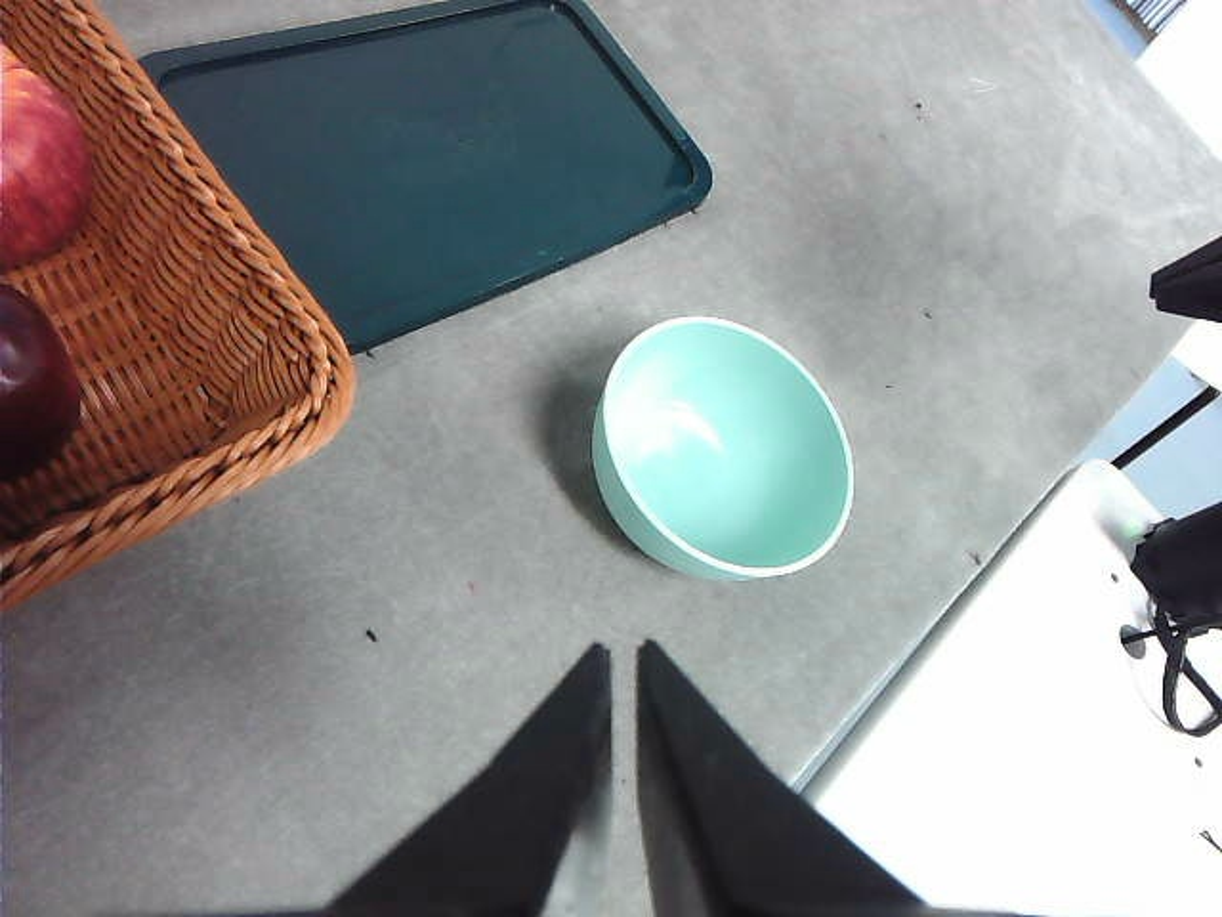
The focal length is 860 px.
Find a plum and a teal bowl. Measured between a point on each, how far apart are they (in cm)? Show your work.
Plum: pixel (29, 377), depth ≈ 25.4 cm
Teal bowl: pixel (726, 446), depth ≈ 42.8 cm
Gap across the image ≈ 22.5 cm
Depth gap = 42.8 - 25.4 = 17.4 cm
Distance = √(gap across the image² + depth gap²) = √(22.5² + 17.4²) = 28.4 cm
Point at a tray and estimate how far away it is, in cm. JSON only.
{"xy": [419, 155], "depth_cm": 42.6}
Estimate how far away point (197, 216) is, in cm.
30.4
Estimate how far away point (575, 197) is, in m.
0.458
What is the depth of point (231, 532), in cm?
32.0
